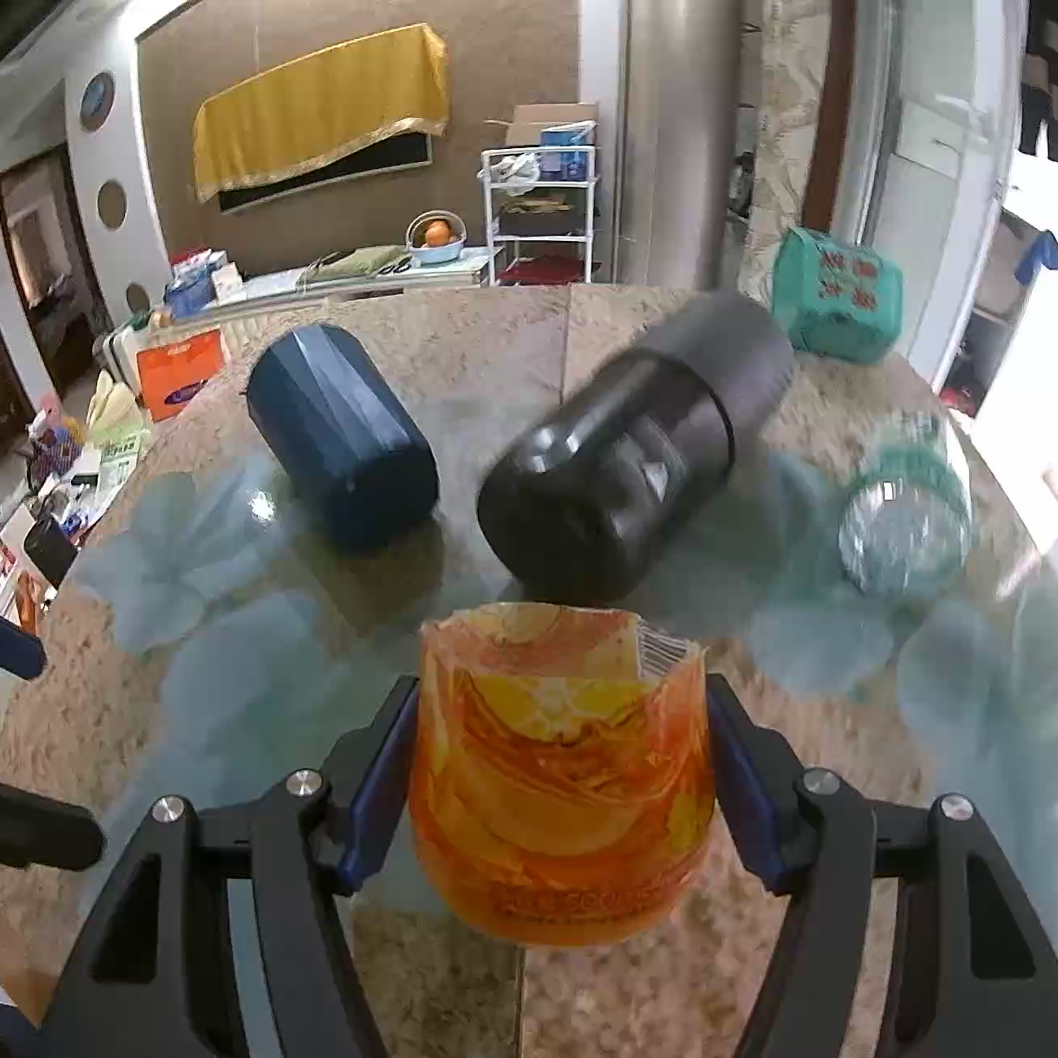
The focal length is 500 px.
Query: Suppose the orange cup at <563, 782> is pushed on its left side, camera view. Does it slide toward the dark blue cup at <343, 436>?
Result: no
Query: If this photo were rotated 90 degrees counterclockwise, would the green bottle at <905, 509> end up below or above the black flask?
Result: above
Query: For someone standing opposite the camera and facing it, is the green bottle at <905, 509> to their left or right of the black flask?
Result: left
Query: Suppose scene points in front of the lens get negative z values. Which object's z is the maximum of the two, the black flask or the orange cup at <563, 782>?
Result: the orange cup
Query: Viewed from the camera, which direction does the orange cup at <563, 782> move if it trades places with the dark blue cup at <343, 436>: left or right?
Result: left
